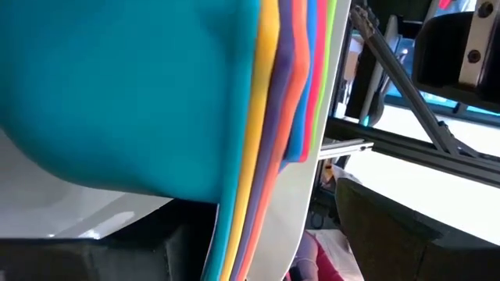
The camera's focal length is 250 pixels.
From where the fingers are now, what move reaches the teal bowl seen at (125, 86)? Give all three directions. I need it in inches. A rough figure will do. Number only. Count right and down and forward as positive.
(-2, -2, -1)

